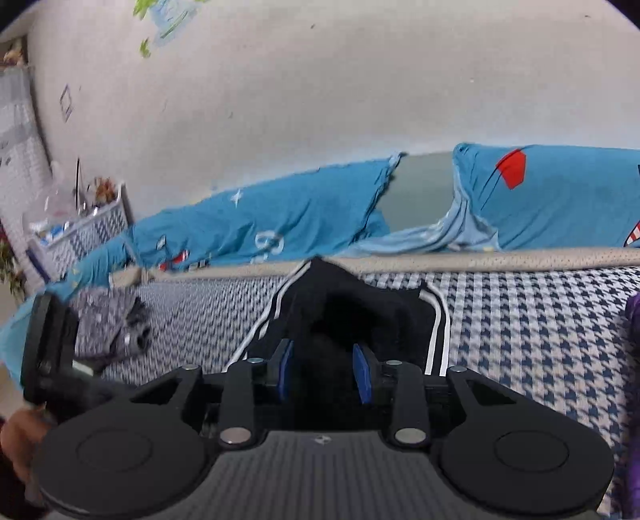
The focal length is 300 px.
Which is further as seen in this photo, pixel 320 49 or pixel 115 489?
pixel 320 49

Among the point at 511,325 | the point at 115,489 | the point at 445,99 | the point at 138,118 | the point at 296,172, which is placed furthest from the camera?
the point at 138,118

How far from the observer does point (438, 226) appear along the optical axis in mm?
431

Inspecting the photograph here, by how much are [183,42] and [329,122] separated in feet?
1.533

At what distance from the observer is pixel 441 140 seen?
45.4cm

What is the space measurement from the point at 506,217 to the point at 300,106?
0.432 metres

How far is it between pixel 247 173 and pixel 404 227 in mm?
398

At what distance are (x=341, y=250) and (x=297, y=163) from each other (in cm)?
22.3

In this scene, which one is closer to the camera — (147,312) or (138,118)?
(147,312)

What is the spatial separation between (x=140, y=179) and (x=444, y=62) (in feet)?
3.065

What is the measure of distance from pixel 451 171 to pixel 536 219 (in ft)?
0.507

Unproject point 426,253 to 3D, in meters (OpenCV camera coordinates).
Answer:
(0.163, -0.038, 0.446)

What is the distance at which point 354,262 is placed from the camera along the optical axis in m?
0.497

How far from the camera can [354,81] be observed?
18.14 inches

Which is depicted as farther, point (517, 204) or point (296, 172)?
point (296, 172)

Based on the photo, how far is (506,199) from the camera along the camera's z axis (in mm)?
377

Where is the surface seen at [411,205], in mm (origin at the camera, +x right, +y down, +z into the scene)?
(142, -116, 452)

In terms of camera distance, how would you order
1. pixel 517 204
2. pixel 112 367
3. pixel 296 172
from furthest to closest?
pixel 296 172, pixel 112 367, pixel 517 204

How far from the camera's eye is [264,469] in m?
0.047

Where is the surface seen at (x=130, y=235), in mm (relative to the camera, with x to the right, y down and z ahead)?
(-628, -140, 828)

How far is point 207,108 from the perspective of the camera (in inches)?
23.70

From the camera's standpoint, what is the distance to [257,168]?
2.102 ft

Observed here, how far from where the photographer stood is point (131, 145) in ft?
2.516
